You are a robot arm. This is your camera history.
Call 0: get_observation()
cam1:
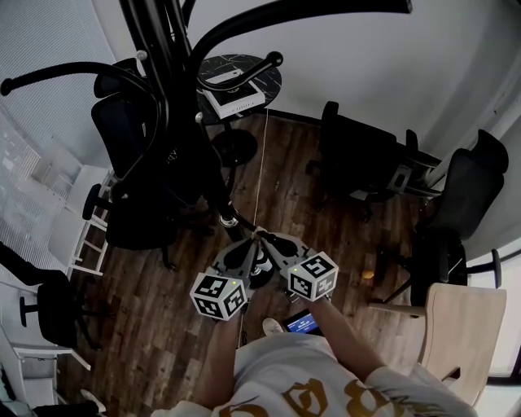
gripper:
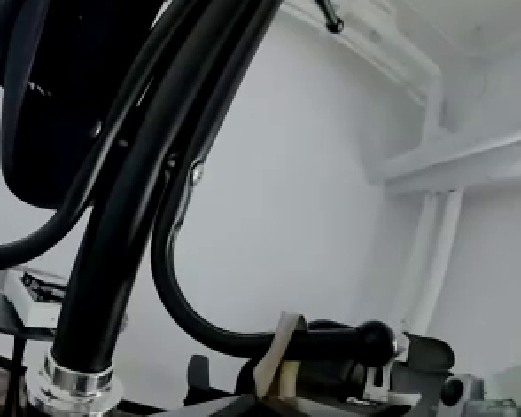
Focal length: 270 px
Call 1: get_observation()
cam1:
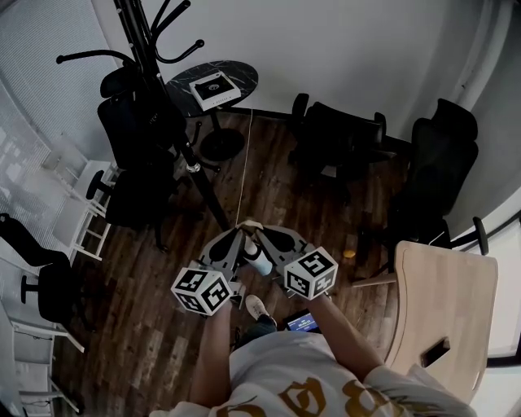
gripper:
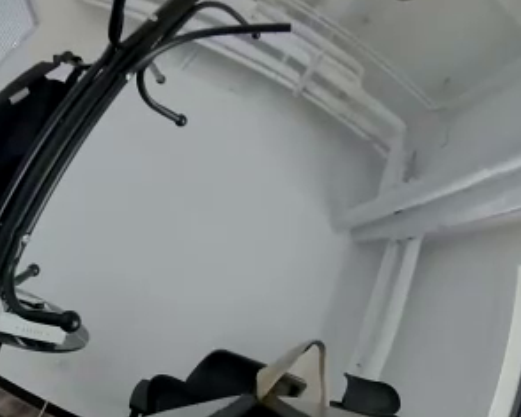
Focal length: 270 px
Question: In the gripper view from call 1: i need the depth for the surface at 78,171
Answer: 5.3 ft.

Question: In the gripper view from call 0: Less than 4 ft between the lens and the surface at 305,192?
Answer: No.

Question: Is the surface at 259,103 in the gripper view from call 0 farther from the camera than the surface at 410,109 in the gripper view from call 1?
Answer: No.

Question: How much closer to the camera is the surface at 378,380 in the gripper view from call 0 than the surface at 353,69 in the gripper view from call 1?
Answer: 4.6 ft.

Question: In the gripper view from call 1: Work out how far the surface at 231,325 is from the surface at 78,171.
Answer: 4.7 ft.

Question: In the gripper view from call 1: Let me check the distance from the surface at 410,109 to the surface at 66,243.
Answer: 8.8 ft.

